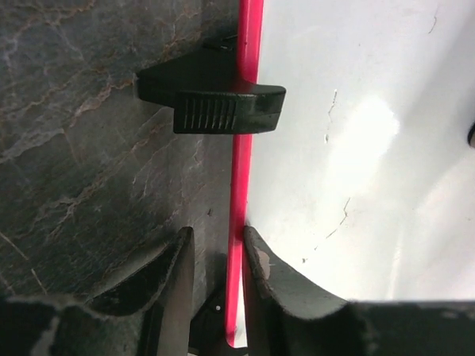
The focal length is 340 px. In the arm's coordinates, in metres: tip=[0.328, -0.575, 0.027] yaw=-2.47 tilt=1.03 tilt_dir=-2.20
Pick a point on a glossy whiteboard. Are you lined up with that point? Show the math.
Glossy whiteboard: pixel (387, 210)
Going straight down, the gripper lands at: (189, 223)
Gap right in the picture ≈ 0.057 m
Gap up in the picture ≈ -0.002 m
Picture right, in the arm's axes = (cos(yaw), sin(yaw)) = (cos(-2.47), sin(-2.47)) = (-0.783, -0.622)
Picture up, in the arm's axes = (-sin(yaw), cos(yaw)) = (0.622, -0.783)
Move = gap right × picture right + gap up × picture up = 0.057 × (-0.783, -0.622) + (-0.002) × (0.622, -0.783) = (-0.046, -0.034) m
Goal = tip + move = (0.328, -0.575) + (-0.046, -0.034) = (0.282, -0.609) m
Distance to move = √((-0.046)² + (-0.034)²) = 0.057 m
Lined up (within 0.02 m)? 0.057 ≥ 0.02, so no
